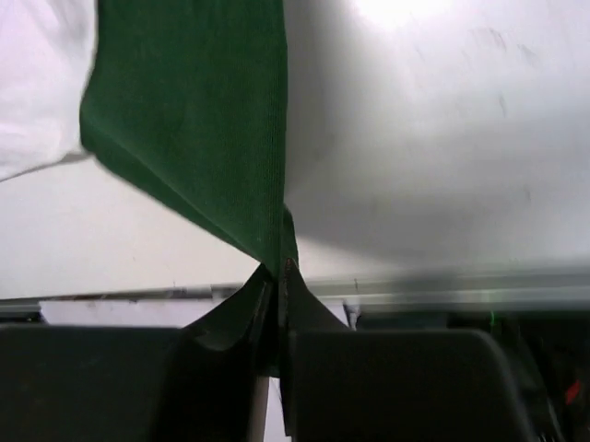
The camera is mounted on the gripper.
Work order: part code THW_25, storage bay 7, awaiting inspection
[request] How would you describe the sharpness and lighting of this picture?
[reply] The picture is rather soft and blurry, with a bright glare on the pale surface near the top and dark areas at the bottom.
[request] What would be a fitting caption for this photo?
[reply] A gripper's dark jaws meet at a piece of green fabric above a pale surface.
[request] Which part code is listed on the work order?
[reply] THW_25
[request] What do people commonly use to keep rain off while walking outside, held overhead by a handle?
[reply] An umbrella
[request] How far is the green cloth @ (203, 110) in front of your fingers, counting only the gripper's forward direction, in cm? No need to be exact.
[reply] about 12 centimetres
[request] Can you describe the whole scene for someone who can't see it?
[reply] A dark gripper at the bottom of the view closes on a piece of dark green cloth that spreads out toward the top. The cloth lies over a pale, shiny surface, with some white material at the upper left. Beyond the edge of the surface, the lower right is dark and cluttered.
